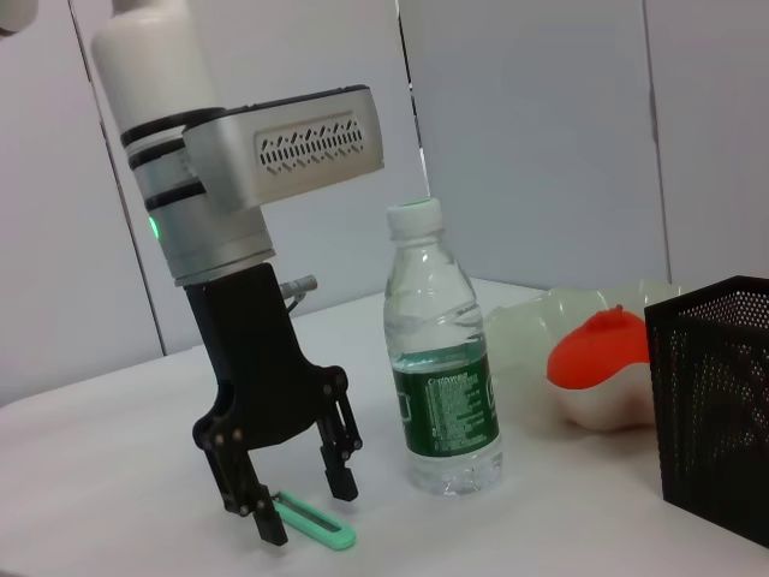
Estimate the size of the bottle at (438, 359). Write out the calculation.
Real size: about 17.6 cm
Opposite edges: (415, 202), (459, 494)
Size in pixels = sqrt((459 - 415)^2 + (494 - 202)^2) = 295 px
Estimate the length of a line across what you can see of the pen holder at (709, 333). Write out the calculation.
Real size: about 11.9 cm
Opposite edges: (707, 287), (707, 518)
Size in pixels = 518 - 287 = 231 px
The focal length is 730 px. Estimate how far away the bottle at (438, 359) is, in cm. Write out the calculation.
Depth = focal length * real size / size in pixels = 730 * 17.6 / 295 = 43.6 cm
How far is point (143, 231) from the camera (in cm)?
87.4
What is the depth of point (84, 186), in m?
0.840
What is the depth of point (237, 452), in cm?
36.8
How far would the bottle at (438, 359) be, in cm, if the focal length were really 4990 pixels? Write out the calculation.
Depth = focal length * real size / size in pixels = 4990 * 17.6 / 295 = 297.7 cm
